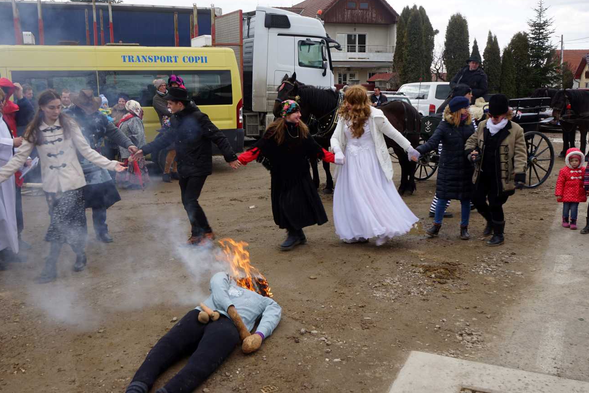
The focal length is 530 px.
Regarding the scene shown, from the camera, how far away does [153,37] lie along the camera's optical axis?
13208 millimetres

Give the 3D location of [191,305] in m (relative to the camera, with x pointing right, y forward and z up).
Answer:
(-0.93, 4.74, -0.98)

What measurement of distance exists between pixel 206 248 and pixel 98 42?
27.3 feet

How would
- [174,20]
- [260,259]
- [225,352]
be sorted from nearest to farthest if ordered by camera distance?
1. [225,352]
2. [260,259]
3. [174,20]

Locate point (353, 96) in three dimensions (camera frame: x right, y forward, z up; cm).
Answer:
(72, 635, 121)

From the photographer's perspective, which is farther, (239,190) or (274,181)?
(239,190)

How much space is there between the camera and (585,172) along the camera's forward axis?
7.18 meters

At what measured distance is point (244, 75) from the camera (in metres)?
14.2

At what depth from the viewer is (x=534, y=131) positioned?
33.1 feet

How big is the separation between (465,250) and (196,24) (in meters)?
9.92

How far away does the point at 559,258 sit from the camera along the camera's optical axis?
6060mm

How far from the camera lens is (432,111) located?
57.7 feet

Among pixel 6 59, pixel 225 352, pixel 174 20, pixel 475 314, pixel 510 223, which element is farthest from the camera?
pixel 174 20

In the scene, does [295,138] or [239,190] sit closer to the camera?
[295,138]

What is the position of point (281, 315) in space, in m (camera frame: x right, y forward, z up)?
(-0.11, 4.52, -1.02)

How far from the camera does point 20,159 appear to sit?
534 centimetres

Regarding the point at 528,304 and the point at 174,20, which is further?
the point at 174,20

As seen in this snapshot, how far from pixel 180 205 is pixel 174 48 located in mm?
4204

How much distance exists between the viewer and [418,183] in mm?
10628

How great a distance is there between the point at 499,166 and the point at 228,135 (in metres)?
7.00

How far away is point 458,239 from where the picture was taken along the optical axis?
6.78m

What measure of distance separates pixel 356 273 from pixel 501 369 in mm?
2133

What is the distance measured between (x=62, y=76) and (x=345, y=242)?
22.8 feet
